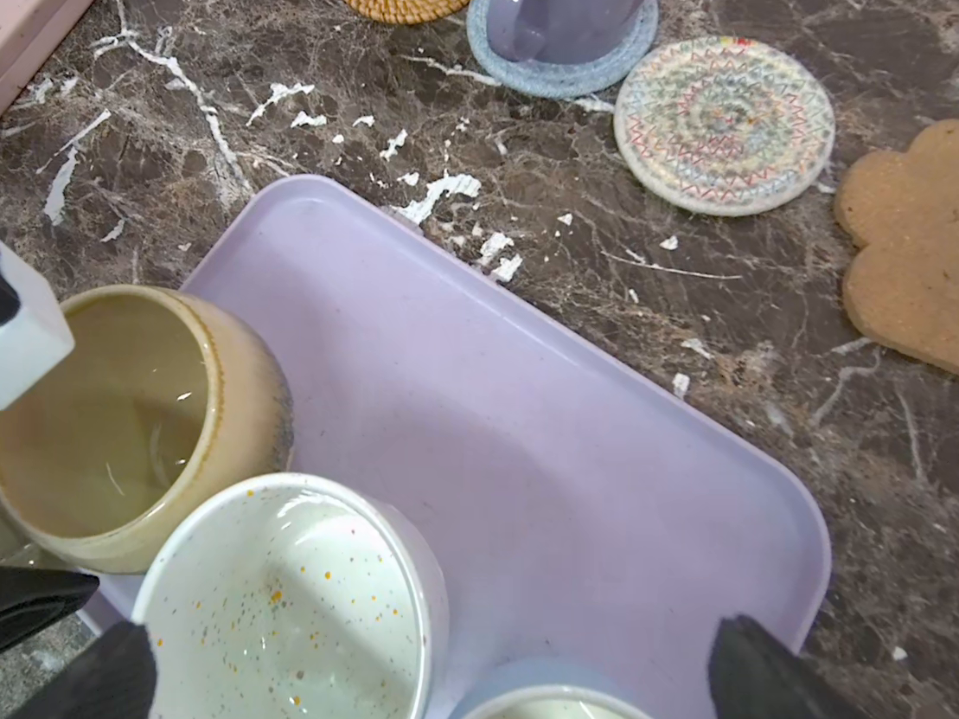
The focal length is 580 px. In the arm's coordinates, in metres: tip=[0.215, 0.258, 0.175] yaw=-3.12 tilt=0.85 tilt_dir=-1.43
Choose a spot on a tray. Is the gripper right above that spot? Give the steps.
Tray: pixel (608, 523)
Spot straight below the gripper: (472, 597)
Offset right in the image: about 0.060 m
Offset up in the image: about 0.028 m
Image right, in the arm's axes = (cos(yaw), sin(yaw)) = (cos(-3.12), sin(-3.12)) = (-1.000, -0.022)
Image up, in the arm's axes = (-sin(yaw), cos(yaw)) = (0.022, -1.000)
Move = offset right * image right + offset up * image up = 0.060 * (-1.000, -0.022) + 0.028 * (0.022, -1.000) = (-0.059, -0.029) m
New position = tip + move = (0.215, 0.258) + (-0.059, -0.029) = (0.156, 0.229) m
Length of the move = sqrt((-0.059)^2 + (-0.029)^2) = 0.066 m
Lined up (within 0.02 m)? 0.066 >= 0.02, so no
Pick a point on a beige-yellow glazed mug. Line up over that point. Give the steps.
Beige-yellow glazed mug: pixel (112, 418)
Spot straight below the gripper: (472, 597)
Offset right in the image: about -0.149 m
Offset up in the image: about 0.067 m
Image right, in the arm's axes = (cos(yaw), sin(yaw)) = (cos(-3.12), sin(-3.12)) = (-1.000, -0.022)
Image up, in the arm's axes = (-sin(yaw), cos(yaw)) = (0.022, -1.000)
Move = offset right * image right + offset up * image up = -0.149 * (-1.000, -0.022) + 0.067 * (0.022, -1.000) = (0.150, -0.064) m
New position = tip + move = (0.215, 0.258) + (0.150, -0.064) = (0.365, 0.194) m
Length of the move = sqrt(0.150^2 + (-0.064)^2) = 0.163 m
Already lined up (within 0.02 m)? 0.163 >= 0.02, so no
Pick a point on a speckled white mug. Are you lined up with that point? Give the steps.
Speckled white mug: pixel (290, 606)
Spot straight below the gripper: (472, 597)
Offset right in the image: about -0.076 m
Offset up in the image: about -0.002 m
Image right, in the arm's axes = (cos(yaw), sin(yaw)) = (cos(-3.12), sin(-3.12)) = (-1.000, -0.022)
Image up, in the arm's axes = (-sin(yaw), cos(yaw)) = (0.022, -1.000)
Move = offset right * image right + offset up * image up = -0.076 * (-1.000, -0.022) + (-0.002) * (0.022, -1.000) = (0.076, 0.004) m
New position = tip + move = (0.215, 0.258) + (0.076, 0.004) = (0.291, 0.262) m
Length of the move = sqrt(0.076^2 + 0.004^2) = 0.076 m
Lined up (within 0.02 m)? 0.076 >= 0.02, so no
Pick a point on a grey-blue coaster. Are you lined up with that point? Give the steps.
Grey-blue coaster: pixel (539, 79)
Spot straight below the gripper: (472, 597)
Offset right in the image: about 0.046 m
Offset up in the image: about 0.250 m
Image right, in the arm's axes = (cos(yaw), sin(yaw)) = (cos(-3.12), sin(-3.12)) = (-1.000, -0.022)
Image up, in the arm's axes = (-sin(yaw), cos(yaw)) = (0.022, -1.000)
Move = offset right * image right + offset up * image up = 0.046 * (-1.000, -0.022) + 0.250 * (0.022, -1.000) = (-0.041, -0.251) m
New position = tip + move = (0.215, 0.258) + (-0.041, -0.251) = (0.174, 0.007) m
Length of the move = sqrt((-0.041)^2 + (-0.251)^2) = 0.254 m
Lined up (within 0.02 m)? 0.254 >= 0.02, so no
